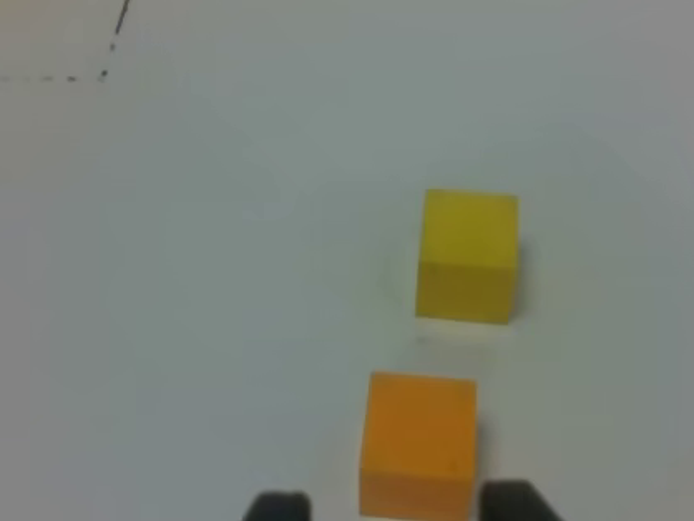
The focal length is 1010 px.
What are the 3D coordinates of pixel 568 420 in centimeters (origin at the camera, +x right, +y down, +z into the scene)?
(9.0, 6.5, 40.9)

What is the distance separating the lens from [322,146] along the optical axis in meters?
0.51

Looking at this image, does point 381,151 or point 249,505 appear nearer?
point 249,505

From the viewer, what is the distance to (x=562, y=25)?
1.874ft

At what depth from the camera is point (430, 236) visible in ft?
1.38

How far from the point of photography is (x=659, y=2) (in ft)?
1.91

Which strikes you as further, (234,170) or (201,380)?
(234,170)

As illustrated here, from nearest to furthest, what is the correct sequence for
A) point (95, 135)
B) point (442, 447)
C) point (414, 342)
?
1. point (442, 447)
2. point (414, 342)
3. point (95, 135)

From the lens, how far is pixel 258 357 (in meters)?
0.43

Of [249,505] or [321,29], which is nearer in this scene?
[249,505]

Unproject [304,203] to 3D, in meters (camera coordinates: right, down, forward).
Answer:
(-0.020, -0.028, 0.486)

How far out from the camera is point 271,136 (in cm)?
51.5

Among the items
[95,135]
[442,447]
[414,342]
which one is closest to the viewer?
[442,447]

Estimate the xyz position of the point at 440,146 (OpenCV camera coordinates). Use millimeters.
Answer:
(47, -57, 510)

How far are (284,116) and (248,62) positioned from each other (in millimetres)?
49

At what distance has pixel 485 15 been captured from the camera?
577 millimetres

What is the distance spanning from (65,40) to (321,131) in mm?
159

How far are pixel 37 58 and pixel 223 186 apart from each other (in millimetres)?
144

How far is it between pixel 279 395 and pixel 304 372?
1.5 centimetres

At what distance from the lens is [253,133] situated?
517 millimetres

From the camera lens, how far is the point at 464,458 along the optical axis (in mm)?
358

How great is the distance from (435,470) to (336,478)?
5.3 centimetres

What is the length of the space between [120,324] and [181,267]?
0.129ft
